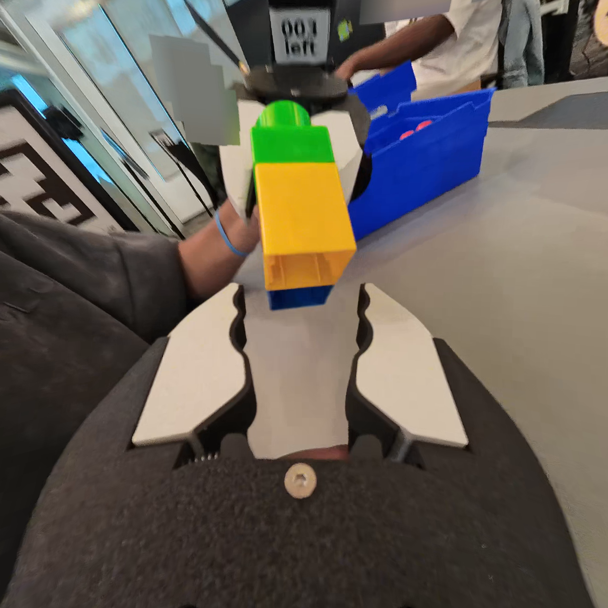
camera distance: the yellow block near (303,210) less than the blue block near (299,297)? Yes
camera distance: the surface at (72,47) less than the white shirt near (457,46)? No
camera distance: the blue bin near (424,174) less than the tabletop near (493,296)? No
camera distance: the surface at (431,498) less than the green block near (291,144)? Yes
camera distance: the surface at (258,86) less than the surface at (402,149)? Yes
